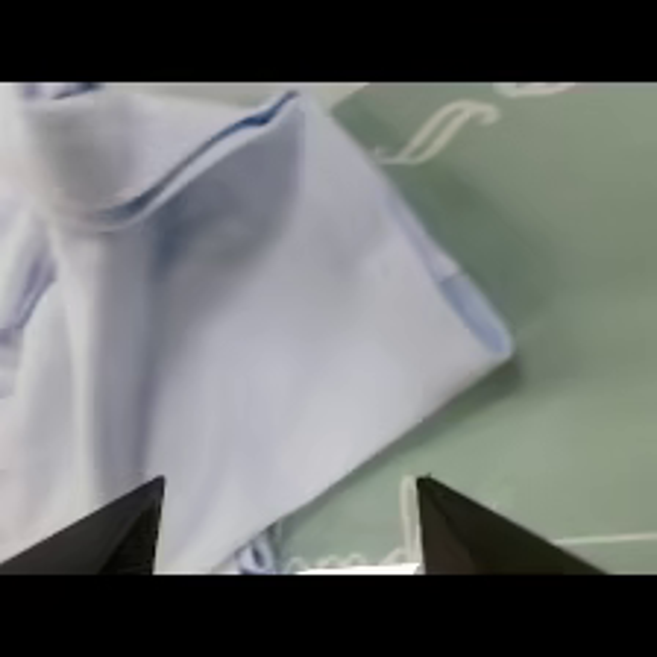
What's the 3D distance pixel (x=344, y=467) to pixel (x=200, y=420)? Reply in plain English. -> About 70 mm.
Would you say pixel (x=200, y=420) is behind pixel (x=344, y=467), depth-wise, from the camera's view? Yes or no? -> Yes.
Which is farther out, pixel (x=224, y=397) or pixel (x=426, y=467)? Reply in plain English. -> That would be pixel (x=224, y=397).
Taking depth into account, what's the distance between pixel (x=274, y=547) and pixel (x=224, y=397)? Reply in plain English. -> roughly 73 mm
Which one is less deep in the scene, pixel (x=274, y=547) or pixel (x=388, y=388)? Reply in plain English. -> That's pixel (x=388, y=388).
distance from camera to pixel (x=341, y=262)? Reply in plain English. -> About 214 mm.
